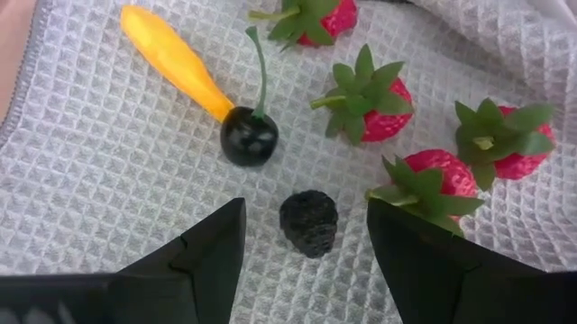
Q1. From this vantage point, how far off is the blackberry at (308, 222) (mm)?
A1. 110 mm

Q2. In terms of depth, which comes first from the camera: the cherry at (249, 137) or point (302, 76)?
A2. The cherry at (249, 137)

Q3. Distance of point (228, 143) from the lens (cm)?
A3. 11.9 cm

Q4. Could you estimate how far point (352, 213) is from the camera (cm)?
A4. 12.5 cm

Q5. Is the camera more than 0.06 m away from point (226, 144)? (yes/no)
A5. Yes

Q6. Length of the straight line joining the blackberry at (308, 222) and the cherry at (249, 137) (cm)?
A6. 4.0 cm

